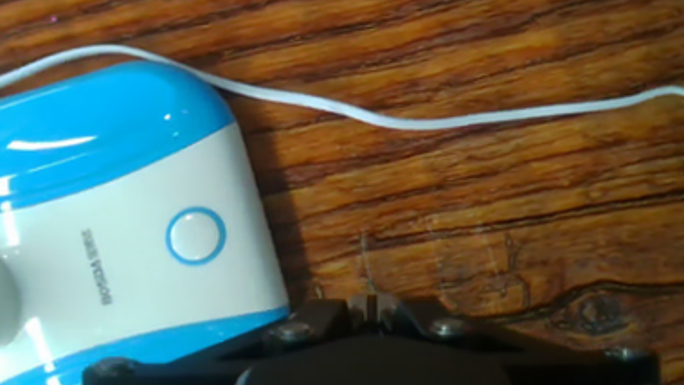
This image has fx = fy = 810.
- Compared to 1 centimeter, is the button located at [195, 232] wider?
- yep
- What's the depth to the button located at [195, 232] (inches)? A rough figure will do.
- 14 inches
